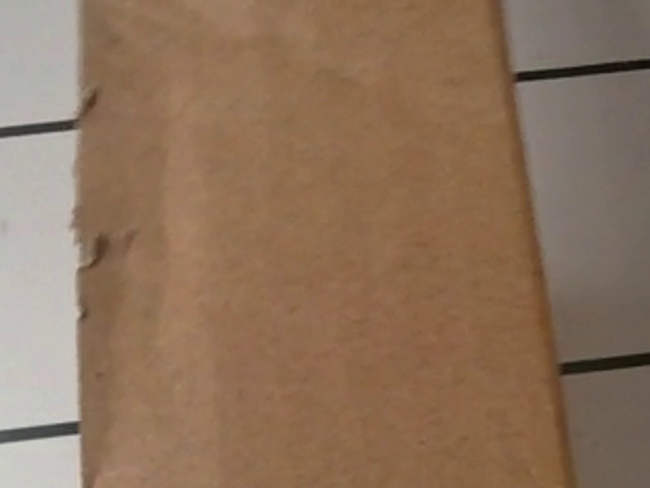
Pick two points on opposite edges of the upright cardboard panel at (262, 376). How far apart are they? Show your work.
Real span: about 4.5 cm
Edges: (80, 385), (553, 364)
Apparent span = sqrt((553 - 80)^2 + (385 - 364)^2) = 473 px
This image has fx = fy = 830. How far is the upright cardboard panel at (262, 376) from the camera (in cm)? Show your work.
Depth = focal length * real span / apparent span = 830 * 4.5 / 473 = 7.9 cm
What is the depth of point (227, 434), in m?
0.077
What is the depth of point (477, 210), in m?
0.081
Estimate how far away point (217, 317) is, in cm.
8.0
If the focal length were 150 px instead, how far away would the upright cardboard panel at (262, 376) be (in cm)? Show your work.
Depth = focal length * real span / apparent span = 150 * 4.5 / 473 = 1.4 cm
